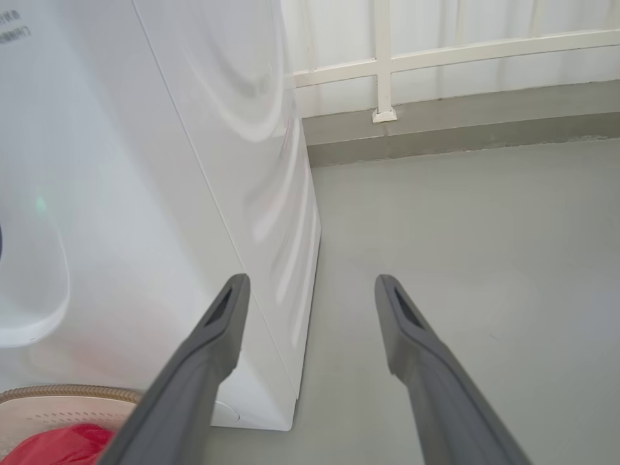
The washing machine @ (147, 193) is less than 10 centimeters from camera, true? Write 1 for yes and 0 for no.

0

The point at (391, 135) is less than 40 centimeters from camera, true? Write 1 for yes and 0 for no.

0

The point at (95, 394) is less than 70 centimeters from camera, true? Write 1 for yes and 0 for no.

1

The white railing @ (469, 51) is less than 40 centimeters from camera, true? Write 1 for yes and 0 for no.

0

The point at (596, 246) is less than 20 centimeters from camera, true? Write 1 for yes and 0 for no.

0

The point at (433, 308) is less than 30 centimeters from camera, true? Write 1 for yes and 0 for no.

0

